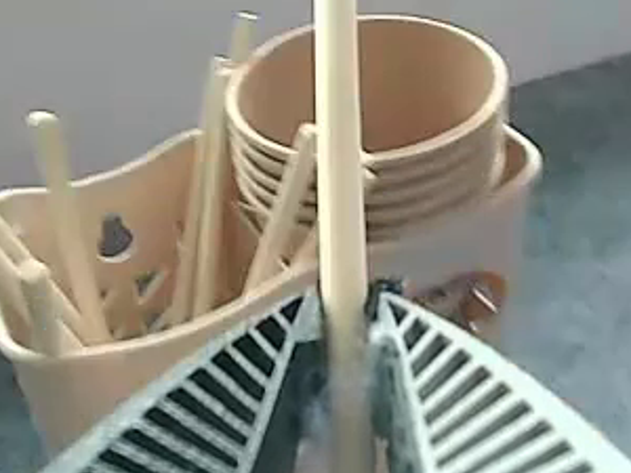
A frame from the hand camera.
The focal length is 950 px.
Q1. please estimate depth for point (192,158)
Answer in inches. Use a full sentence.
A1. From the viewpoint of this photo, point (192,158) is 11.2 in away.

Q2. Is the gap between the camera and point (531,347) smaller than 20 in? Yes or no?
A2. Yes

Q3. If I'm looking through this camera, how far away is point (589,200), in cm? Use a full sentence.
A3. The z-distance from the camera to point (589,200) is 50.1 cm.

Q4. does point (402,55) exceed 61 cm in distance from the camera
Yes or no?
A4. No

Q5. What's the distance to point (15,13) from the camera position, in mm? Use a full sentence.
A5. The estimated depth of point (15,13) from the camera is 450 mm.

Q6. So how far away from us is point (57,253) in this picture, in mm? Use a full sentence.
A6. Seen from the camera, point (57,253) lies at a depth of 276 mm.

